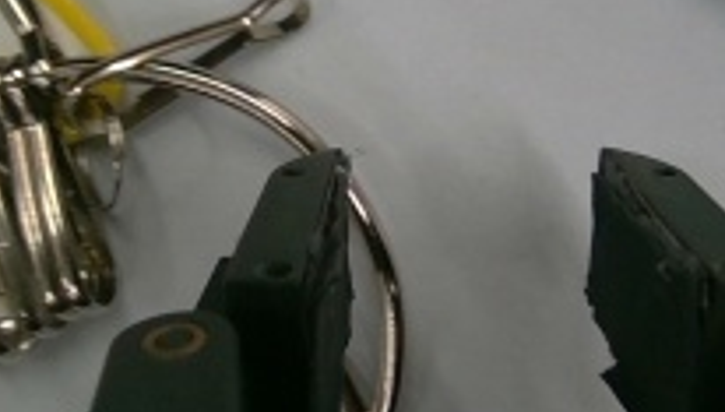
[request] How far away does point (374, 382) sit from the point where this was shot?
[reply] 12.3cm
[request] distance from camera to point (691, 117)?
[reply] 12.0cm
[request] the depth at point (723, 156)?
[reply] 12.0cm
